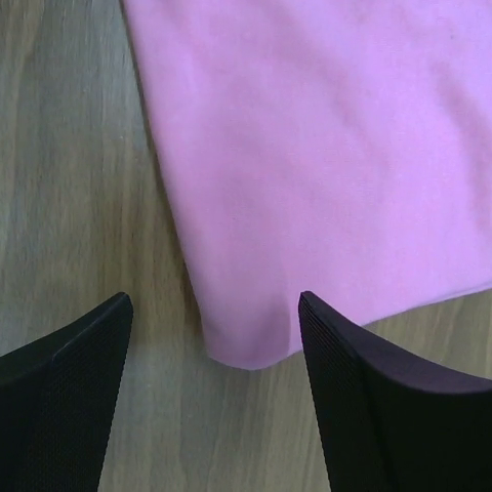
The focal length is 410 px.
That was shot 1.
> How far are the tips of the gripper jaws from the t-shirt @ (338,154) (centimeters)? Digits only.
9.0
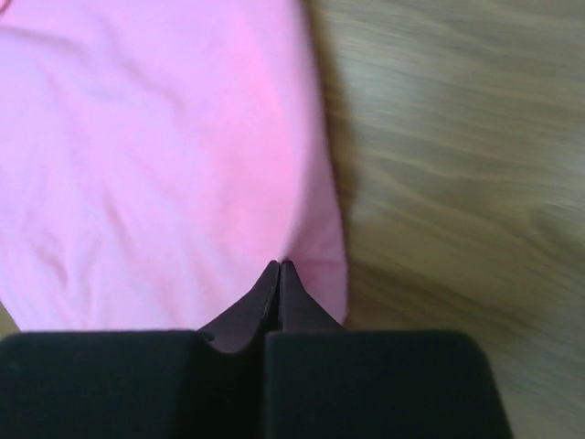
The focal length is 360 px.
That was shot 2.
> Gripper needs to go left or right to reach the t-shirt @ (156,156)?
left
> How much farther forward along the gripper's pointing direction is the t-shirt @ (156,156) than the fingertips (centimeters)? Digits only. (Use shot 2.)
8.1
